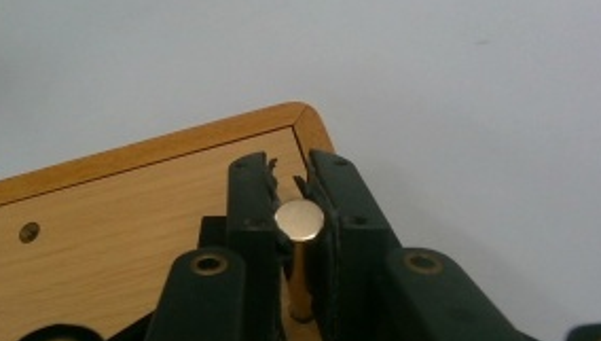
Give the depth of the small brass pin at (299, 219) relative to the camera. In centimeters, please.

About 8.2 centimeters.

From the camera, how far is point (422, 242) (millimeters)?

About 158 millimeters.

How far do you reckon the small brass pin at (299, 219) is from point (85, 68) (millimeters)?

About 192 millimeters.

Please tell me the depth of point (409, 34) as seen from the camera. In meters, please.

About 0.226 meters.

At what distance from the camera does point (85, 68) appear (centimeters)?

About 22.7 centimeters.

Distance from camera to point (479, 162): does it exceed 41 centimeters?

Nope.

